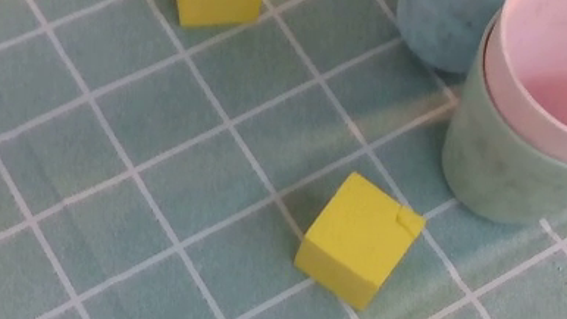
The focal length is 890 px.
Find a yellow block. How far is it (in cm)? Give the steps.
Location: (360, 240)
Opposite edges: (324, 286), (390, 196)
Size in pixels = √((390 - 324)² + (286 - 196)²) = 112 px
Real size ≈ 4.5 cm
Depth = focal length · real size / size in pixels = 890 · 4.5 / 112 = 35.8 cm
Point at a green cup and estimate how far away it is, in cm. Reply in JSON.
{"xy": [516, 172], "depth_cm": 32.5}
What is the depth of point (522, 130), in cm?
30.2
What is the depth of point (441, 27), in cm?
37.3
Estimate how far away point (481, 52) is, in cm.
31.1
